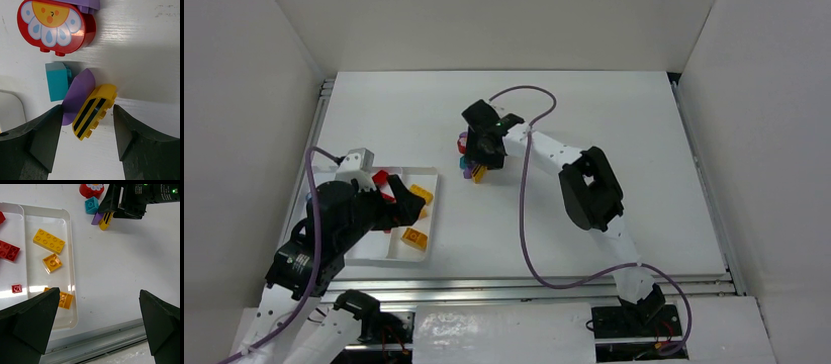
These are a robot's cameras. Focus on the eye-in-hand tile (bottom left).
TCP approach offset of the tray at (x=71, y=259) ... 6.5 in
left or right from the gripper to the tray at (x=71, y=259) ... left
